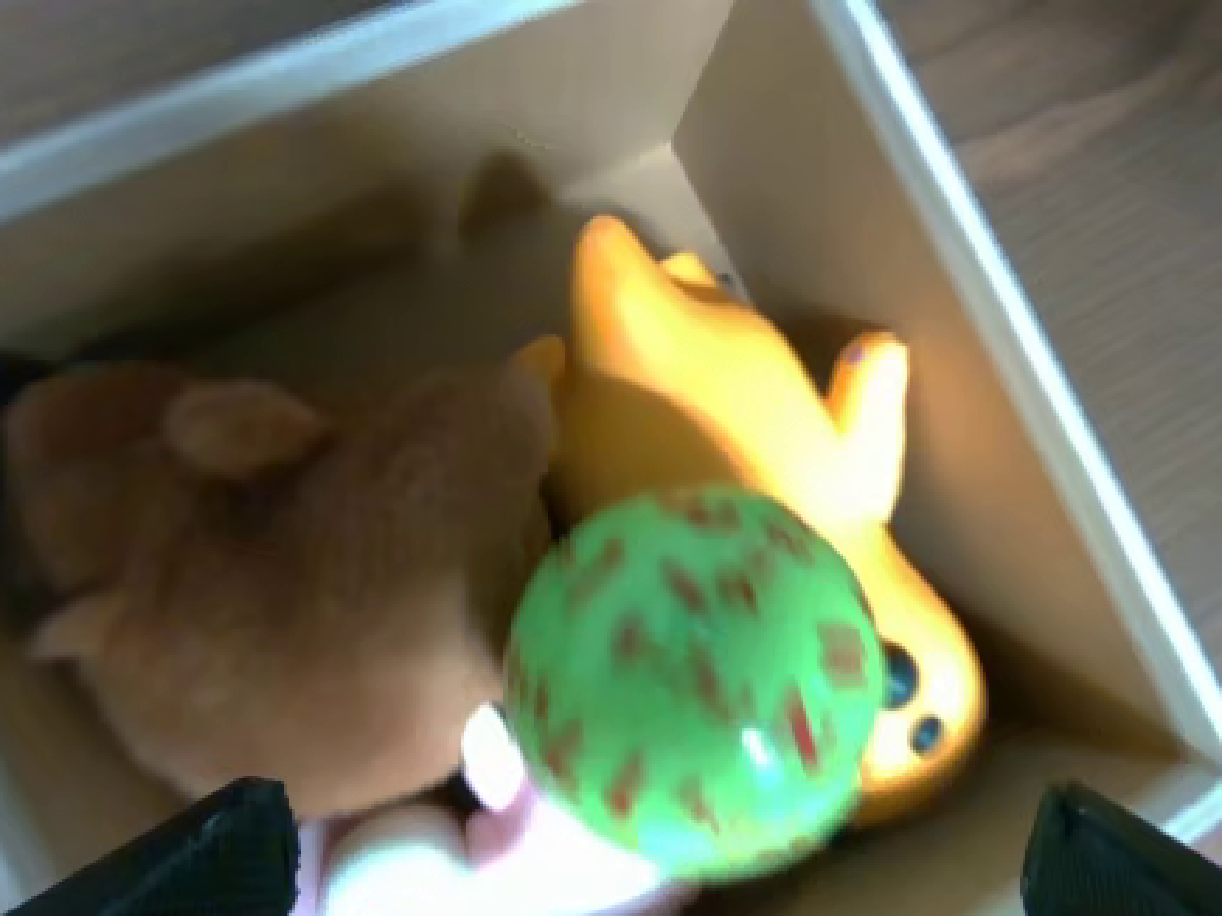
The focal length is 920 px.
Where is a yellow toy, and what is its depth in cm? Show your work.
Position in the image: (689, 406)
Opposite edges: (575, 264), (984, 697)
Apparent size = √((984 − 575)² + (697 − 264)²) = 596 px
Actual size ≈ 12.3 cm
Depth = focal length × actual size ÷ apparent size = 920 × 12.3 ÷ 596 = 19.0 cm
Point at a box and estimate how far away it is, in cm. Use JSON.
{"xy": [296, 223], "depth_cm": 19.4}
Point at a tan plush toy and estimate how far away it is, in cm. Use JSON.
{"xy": [285, 557], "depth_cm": 15.7}
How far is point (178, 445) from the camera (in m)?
0.160
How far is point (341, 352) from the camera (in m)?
0.237
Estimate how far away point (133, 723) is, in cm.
16.4
